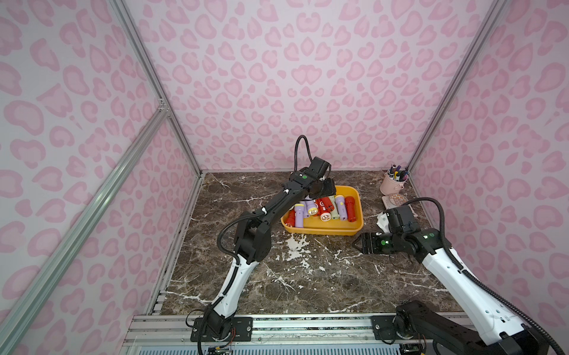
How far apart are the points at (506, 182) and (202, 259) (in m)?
1.133
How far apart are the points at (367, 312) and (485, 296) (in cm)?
43.5
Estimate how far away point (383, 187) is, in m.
1.110
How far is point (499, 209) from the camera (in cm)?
74.8
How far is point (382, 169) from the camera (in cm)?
124.3
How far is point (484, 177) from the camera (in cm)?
80.5
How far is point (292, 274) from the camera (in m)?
0.871
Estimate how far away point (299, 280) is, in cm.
85.9
